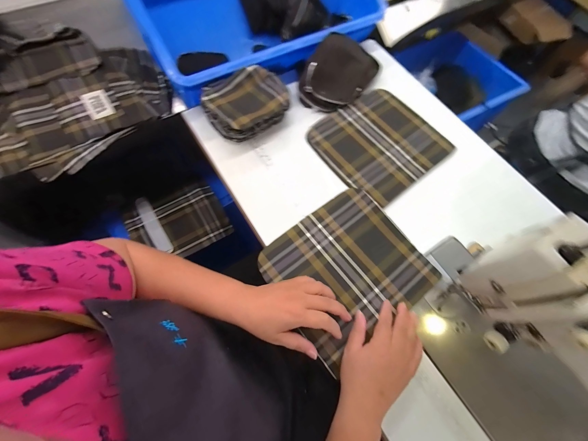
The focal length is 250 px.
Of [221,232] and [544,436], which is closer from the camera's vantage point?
[544,436]

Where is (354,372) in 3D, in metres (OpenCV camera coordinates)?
(0.082, 0.206, 0.340)

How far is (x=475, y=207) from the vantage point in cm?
52.3

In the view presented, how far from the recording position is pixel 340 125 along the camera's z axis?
0.54m

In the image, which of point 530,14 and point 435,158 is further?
point 530,14

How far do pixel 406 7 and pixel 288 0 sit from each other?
523 millimetres

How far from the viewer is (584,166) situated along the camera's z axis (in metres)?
0.72

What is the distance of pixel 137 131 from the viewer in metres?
0.52

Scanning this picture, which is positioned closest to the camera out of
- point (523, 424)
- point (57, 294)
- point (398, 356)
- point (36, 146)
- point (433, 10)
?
point (57, 294)

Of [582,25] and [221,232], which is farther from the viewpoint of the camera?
[582,25]

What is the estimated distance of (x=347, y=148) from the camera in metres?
0.52

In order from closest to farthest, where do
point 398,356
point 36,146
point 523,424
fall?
1. point 398,356
2. point 523,424
3. point 36,146

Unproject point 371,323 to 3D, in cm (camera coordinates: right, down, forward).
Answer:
(12.2, 16.2, 39.7)

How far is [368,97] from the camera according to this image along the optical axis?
578 mm

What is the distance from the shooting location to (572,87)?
1.09m

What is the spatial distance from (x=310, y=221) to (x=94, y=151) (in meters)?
0.42

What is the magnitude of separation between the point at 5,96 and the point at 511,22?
2.30 meters

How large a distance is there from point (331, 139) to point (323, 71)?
0.495 feet

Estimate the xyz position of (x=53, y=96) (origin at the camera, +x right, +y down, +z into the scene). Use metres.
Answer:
(-0.508, -0.262, 0.530)

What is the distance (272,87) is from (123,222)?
49.4cm

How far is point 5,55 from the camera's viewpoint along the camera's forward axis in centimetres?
52.1

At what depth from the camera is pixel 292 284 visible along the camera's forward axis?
37.7cm

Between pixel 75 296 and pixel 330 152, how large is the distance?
446 mm
